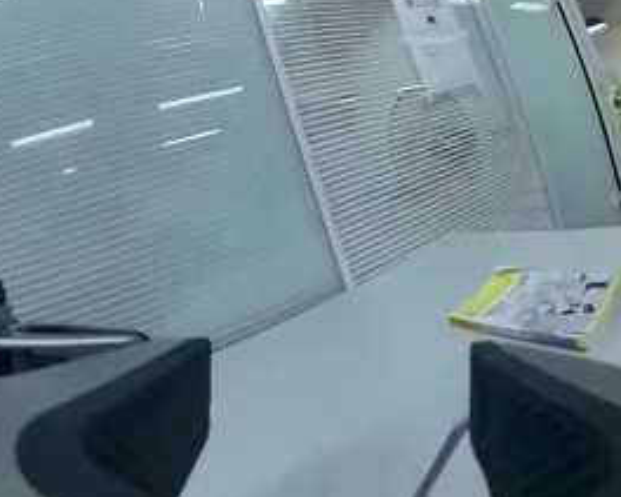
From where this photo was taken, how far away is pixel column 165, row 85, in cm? 85.2
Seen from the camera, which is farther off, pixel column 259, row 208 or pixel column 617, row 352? pixel column 259, row 208
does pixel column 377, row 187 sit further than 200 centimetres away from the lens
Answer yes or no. no
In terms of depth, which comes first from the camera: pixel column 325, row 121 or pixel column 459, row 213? pixel column 325, row 121
